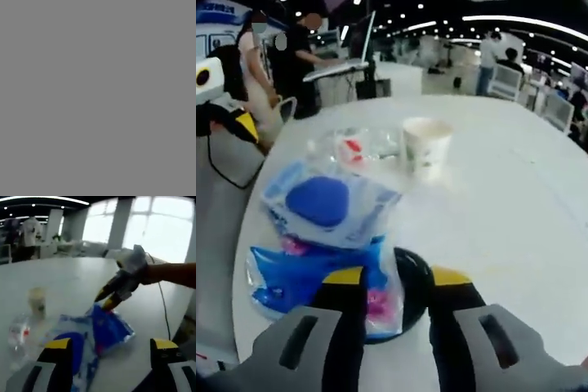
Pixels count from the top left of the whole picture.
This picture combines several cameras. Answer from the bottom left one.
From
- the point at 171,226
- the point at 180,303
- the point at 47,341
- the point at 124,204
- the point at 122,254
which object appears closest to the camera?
the point at 47,341

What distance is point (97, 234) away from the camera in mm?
3529

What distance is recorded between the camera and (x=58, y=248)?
2962 mm

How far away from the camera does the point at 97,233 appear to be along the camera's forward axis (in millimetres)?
3522

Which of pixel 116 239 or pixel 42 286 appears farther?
pixel 116 239

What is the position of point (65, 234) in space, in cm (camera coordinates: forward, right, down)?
(518.8, -191.8, -330.1)

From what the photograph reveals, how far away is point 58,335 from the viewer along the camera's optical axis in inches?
9.23

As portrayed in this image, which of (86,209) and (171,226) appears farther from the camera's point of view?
(86,209)

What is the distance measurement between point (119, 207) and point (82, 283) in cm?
335.7

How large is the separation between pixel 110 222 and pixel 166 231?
1906 millimetres

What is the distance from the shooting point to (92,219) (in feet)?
11.786

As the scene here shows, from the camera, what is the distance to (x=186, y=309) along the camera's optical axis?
0.470 metres

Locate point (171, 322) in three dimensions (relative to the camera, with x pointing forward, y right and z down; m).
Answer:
(0.355, 0.299, 0.121)

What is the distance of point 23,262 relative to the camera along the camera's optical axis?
2.645 ft

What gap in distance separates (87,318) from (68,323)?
0.178 ft

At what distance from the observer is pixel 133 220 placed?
2.291 m

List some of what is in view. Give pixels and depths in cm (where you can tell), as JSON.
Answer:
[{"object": "round white table", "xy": [1, 277]}, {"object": "blue packet", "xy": [109, 325], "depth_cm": 24.6}, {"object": "clear plastic bottle", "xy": [20, 332]}, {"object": "paper cup", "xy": [37, 300], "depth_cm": 25.3}]

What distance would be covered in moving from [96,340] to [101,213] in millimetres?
4282
